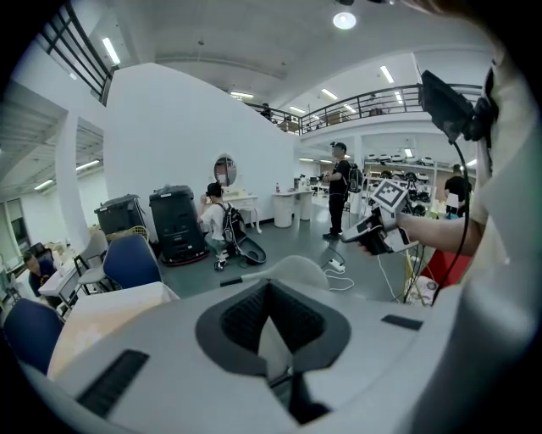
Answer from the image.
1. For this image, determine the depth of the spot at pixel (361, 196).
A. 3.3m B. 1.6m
A
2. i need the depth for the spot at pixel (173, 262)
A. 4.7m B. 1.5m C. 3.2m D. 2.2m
B
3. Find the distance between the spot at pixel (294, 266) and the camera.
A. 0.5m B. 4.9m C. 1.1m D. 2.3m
A
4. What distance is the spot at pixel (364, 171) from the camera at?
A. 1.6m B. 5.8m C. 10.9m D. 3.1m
D
